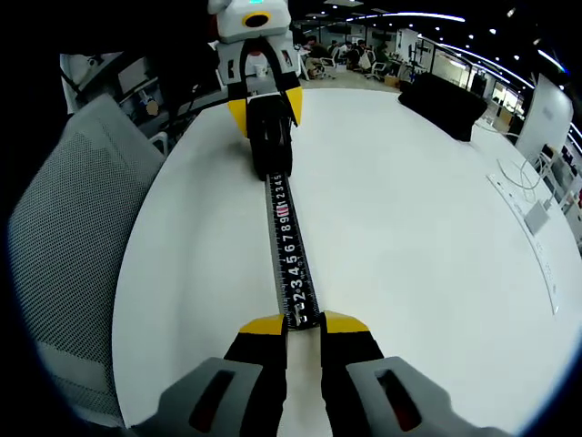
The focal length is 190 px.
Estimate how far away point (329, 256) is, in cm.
15.5
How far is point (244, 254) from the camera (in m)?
0.16
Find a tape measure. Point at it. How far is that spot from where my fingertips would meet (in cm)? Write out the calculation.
Where the fingertips would meet: pixel (304, 312), depth ≈ 12.5 cm
Tape measure: pixel (297, 299), depth ≈ 12.6 cm
Ahead = object depth − fingertip depth = 12.6 − 12.5 = 0.1 cm
Right of the fingertips ≈ -0.5 cm
Down from the fingertips ≈ -0.9 cm
Distance = √(ahead² + right² + down²) = √(0.1² + (-0.5)² + (-0.9)²) = 1.0 cm
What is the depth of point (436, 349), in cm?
9.7
